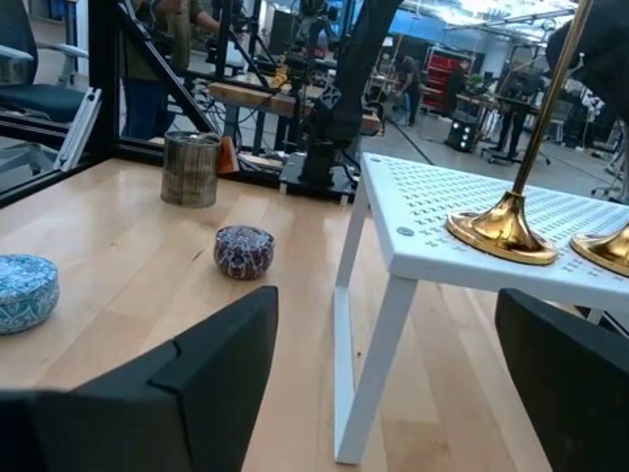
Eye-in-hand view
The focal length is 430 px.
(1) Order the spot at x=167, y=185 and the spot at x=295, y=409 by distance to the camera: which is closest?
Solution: The spot at x=295, y=409.
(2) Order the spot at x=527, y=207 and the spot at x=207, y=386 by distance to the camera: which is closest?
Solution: The spot at x=207, y=386.
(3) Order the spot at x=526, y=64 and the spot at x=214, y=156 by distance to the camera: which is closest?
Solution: The spot at x=214, y=156.
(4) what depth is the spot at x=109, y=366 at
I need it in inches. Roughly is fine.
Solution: 12 inches.
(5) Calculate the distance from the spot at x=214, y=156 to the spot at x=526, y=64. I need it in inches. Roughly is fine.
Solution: 153 inches.
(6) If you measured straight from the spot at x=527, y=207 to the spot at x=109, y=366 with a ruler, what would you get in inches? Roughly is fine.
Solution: 13 inches.
